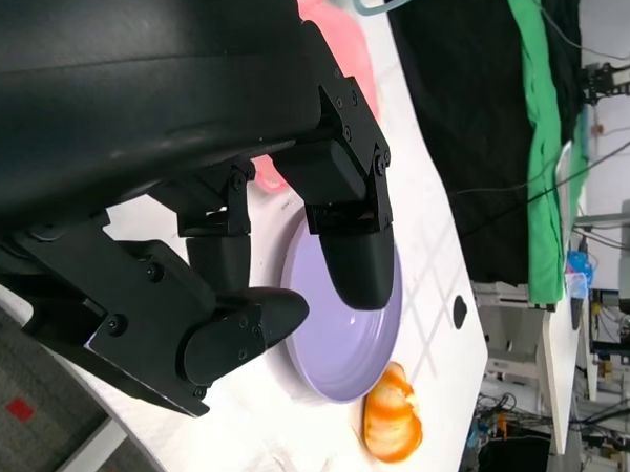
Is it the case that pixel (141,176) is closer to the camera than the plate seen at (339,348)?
yep
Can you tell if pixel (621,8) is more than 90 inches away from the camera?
nope
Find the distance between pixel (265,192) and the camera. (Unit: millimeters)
344 millimeters
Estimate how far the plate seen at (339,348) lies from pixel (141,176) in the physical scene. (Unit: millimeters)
379 millimeters
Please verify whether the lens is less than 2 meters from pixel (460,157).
yep
